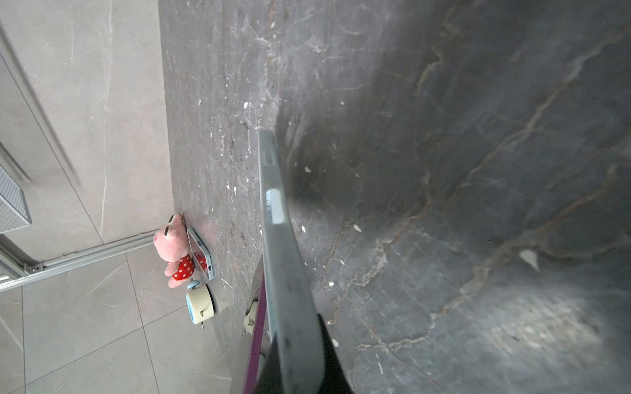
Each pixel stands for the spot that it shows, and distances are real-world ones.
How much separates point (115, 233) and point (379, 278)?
947 millimetres

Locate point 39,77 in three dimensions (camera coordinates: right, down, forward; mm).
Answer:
(-470, -203, 395)

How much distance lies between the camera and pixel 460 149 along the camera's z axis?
91 millimetres

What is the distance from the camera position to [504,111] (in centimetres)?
7.9

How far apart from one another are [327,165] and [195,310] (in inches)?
23.02

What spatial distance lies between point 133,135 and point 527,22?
2.301 ft

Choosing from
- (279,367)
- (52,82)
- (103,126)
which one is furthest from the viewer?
(103,126)

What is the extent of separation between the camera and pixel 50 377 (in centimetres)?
58.3

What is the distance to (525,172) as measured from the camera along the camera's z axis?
0.257 ft

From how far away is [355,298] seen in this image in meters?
0.16

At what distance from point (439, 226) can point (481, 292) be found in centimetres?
3.1

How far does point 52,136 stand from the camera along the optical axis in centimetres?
46.9

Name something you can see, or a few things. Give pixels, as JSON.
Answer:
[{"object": "pale blue case", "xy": [278, 245]}]

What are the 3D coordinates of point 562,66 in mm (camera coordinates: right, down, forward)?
(79, -37, 67)

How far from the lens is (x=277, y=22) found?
16.1 cm

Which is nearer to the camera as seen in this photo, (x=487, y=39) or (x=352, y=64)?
(x=487, y=39)

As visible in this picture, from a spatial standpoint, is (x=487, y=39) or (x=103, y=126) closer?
(x=487, y=39)

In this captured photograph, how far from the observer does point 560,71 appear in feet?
0.22
